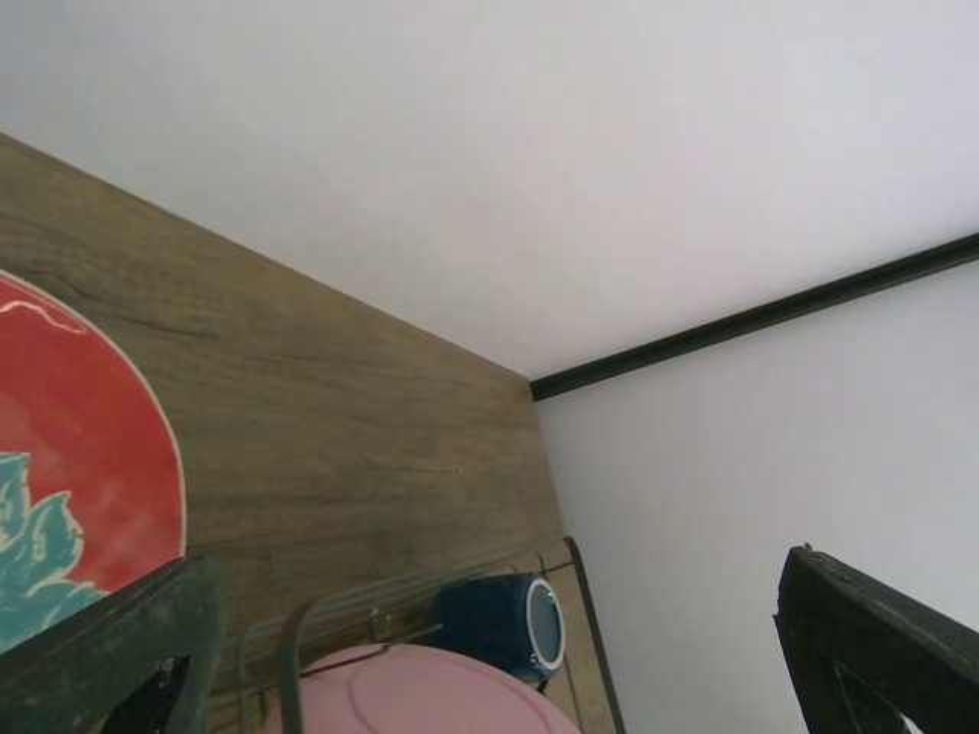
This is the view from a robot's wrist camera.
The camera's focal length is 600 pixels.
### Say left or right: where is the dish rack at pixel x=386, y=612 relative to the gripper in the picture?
left

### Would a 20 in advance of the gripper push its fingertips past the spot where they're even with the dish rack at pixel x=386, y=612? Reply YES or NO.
YES.

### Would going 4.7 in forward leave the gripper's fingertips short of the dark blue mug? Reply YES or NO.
YES.

